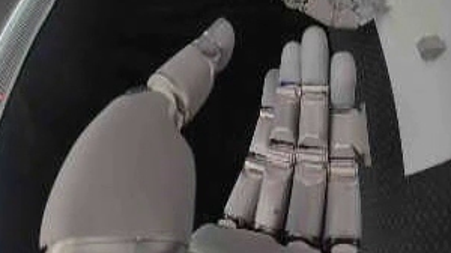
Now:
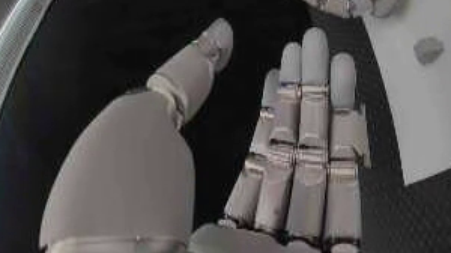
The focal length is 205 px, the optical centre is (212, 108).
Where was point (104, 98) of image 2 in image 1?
[116, 80]
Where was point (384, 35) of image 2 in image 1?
[389, 32]
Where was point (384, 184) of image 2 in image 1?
[384, 175]
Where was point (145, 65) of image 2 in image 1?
[157, 49]
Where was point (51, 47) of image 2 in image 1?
[65, 28]
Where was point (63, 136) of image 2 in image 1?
[75, 115]
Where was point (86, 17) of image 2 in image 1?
[100, 0]
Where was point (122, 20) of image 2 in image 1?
[136, 4]
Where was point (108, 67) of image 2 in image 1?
[121, 49]
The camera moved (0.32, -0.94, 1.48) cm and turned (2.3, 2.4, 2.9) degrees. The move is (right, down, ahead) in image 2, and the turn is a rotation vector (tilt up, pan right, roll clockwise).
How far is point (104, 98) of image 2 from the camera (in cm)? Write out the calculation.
Same point in image 1: (116, 80)
Lens distortion: too large to triangulate
Depth by eye: about 79.6 cm
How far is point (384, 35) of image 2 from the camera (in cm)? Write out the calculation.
Same point in image 1: (389, 32)
Lens distortion: too large to triangulate
Depth by eye: about 18.0 cm
